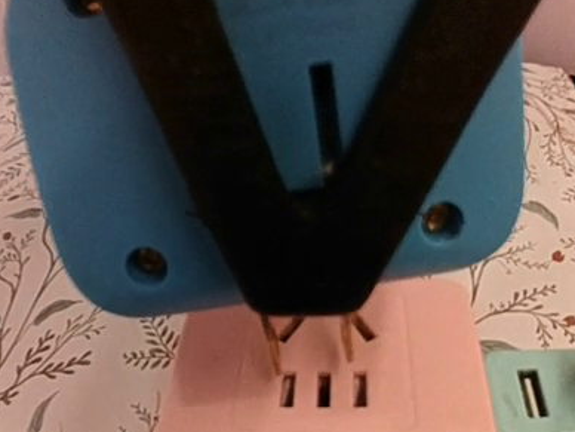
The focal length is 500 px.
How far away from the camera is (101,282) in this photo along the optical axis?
0.066 metres

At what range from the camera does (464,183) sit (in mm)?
61

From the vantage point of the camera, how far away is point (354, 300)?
0.063 metres

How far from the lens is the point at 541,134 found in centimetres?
33.3

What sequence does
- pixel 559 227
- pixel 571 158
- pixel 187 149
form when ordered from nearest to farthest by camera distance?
pixel 187 149 < pixel 559 227 < pixel 571 158

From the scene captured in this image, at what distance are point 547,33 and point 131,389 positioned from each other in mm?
539

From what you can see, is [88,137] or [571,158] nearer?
[88,137]

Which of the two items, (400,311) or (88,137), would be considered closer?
(88,137)

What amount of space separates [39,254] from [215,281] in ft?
0.833

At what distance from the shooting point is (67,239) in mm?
64

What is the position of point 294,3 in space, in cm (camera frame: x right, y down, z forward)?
(0.0, -2.4, 5.3)

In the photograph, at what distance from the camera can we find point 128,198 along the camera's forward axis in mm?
62

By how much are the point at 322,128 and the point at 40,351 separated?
0.701 ft

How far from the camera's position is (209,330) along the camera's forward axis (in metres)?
0.092

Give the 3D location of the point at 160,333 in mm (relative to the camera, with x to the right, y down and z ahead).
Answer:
(-58, 52, 219)

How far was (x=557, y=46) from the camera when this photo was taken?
497 mm

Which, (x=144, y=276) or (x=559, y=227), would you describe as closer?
(x=144, y=276)

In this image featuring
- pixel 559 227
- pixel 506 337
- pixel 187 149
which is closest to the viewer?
pixel 187 149

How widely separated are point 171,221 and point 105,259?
0.036ft

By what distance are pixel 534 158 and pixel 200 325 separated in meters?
0.285

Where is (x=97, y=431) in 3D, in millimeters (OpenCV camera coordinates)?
(-78, 84, 180)

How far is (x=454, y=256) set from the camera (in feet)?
0.215

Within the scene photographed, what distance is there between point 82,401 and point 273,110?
0.183 meters
